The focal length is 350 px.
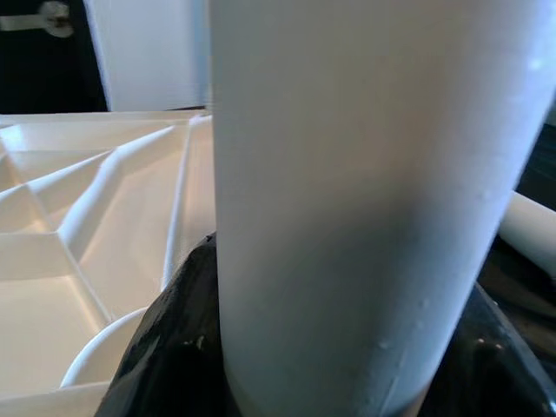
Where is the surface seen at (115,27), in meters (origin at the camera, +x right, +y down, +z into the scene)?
(-0.285, -0.312, 0.615)

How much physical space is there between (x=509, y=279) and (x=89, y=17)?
71.1 cm

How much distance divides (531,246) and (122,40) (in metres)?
0.673

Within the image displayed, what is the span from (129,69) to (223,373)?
0.693m

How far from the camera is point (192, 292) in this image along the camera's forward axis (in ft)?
0.209

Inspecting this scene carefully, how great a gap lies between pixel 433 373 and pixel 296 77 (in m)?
0.053

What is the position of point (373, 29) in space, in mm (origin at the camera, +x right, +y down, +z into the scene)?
(12, -21, 42)

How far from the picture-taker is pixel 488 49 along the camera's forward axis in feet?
0.136

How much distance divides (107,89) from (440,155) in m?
0.716

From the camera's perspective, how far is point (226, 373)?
2.40 inches

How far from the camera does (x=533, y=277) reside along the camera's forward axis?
0.250m

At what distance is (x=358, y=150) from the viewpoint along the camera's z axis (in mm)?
47

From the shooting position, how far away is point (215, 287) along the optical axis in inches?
2.55

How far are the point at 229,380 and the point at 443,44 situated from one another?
0.197 ft

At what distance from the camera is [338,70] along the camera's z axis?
0.146ft

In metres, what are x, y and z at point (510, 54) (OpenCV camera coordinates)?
(0.028, -0.018, 0.042)

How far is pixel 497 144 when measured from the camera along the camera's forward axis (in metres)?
0.047

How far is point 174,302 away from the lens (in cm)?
6.2
